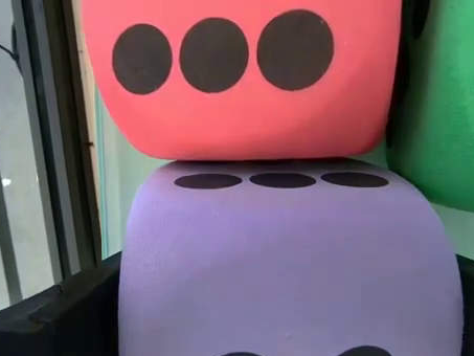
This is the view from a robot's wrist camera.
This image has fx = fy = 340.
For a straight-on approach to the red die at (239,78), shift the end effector 1.2 cm left and 5.4 cm up.
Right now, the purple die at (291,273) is 4.7 cm from the gripper tips.
